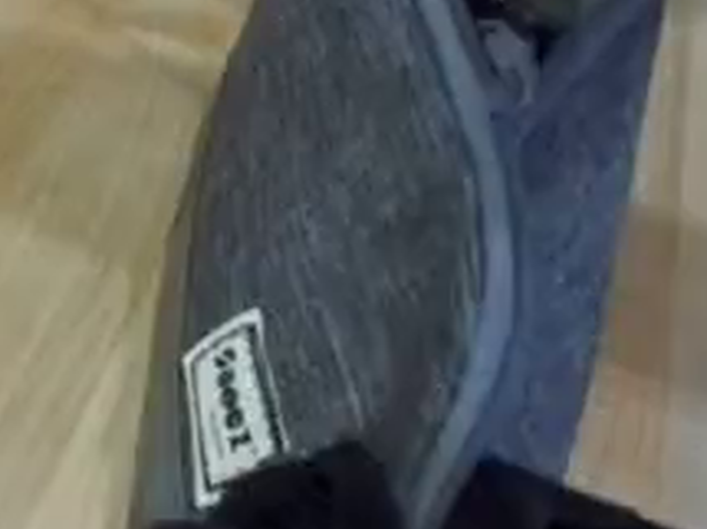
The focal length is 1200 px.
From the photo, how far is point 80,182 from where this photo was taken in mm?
318

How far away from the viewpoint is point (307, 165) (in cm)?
22.9

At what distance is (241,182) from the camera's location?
0.24 meters

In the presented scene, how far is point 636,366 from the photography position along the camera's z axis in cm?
34.0

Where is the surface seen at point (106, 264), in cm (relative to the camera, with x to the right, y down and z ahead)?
(-6.2, 0.0, 30.1)

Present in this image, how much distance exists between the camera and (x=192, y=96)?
35.8 cm

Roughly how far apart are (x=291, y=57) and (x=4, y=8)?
0.508 ft

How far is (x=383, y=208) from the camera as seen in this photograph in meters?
0.21

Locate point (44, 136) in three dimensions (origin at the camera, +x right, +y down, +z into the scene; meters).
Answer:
(-0.085, -0.036, 0.326)

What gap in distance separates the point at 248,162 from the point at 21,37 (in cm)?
14.1

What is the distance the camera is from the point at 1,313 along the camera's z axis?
0.28 metres

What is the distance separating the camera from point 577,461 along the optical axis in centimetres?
30.5

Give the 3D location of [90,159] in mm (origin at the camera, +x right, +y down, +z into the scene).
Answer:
(-72, -29, 325)

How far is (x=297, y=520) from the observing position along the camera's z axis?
0.492 ft
